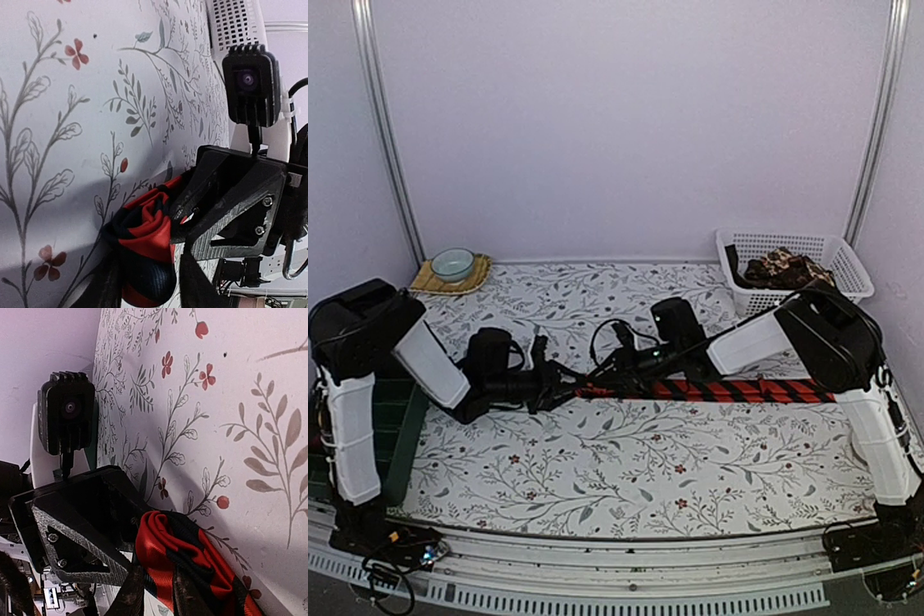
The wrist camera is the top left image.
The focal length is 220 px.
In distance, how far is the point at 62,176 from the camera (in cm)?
6.9

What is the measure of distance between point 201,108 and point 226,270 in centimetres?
49.8

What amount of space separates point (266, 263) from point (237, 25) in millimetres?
554

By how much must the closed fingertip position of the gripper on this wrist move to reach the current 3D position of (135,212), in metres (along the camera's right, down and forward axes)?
(-0.008, -0.023, 0.006)

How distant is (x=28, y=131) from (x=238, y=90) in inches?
4.90

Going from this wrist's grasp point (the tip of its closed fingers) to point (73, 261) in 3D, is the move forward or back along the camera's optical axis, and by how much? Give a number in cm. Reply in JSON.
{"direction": "back", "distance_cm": 2.3}

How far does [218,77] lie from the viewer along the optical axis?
1.507 ft

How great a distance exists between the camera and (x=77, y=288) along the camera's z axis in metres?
0.07

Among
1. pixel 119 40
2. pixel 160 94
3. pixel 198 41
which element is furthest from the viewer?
pixel 198 41

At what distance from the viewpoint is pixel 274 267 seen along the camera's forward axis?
44.2 cm

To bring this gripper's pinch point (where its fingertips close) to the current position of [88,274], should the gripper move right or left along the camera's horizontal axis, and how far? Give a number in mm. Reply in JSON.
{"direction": "left", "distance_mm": 26}

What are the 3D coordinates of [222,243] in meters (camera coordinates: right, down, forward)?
(0.039, 0.051, 0.114)

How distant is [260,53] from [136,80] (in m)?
0.08

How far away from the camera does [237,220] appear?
0.14m

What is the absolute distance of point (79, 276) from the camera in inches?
2.91

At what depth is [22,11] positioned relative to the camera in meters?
0.05

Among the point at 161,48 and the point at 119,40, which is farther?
the point at 161,48

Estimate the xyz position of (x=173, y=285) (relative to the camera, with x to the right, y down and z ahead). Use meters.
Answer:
(0.009, 0.056, 0.082)

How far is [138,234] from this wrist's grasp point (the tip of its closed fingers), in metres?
0.02

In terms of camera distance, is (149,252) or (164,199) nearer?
(149,252)

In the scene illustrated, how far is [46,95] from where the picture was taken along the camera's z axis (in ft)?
0.20

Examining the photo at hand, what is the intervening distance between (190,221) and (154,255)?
0.04 meters

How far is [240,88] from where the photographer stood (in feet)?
0.43

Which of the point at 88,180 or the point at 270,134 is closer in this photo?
the point at 88,180

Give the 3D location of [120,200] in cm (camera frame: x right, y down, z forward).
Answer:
(-1.6, 2.2, 10.3)

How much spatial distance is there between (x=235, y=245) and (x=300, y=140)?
134 millimetres

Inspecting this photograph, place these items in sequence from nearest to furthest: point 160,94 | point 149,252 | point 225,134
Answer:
point 149,252
point 160,94
point 225,134
